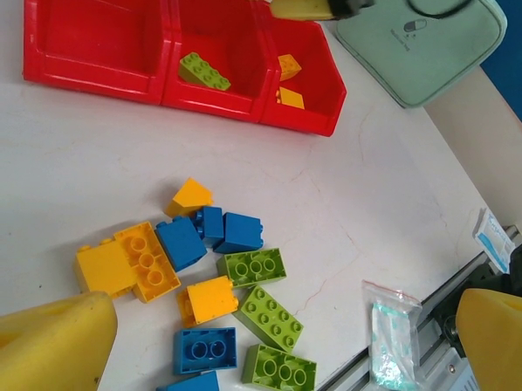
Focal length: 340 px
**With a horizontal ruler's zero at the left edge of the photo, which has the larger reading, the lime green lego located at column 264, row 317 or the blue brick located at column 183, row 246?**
The lime green lego

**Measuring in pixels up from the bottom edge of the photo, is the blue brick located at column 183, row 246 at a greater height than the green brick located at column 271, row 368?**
Yes

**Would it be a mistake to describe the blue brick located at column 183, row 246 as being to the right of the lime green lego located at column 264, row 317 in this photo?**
Yes

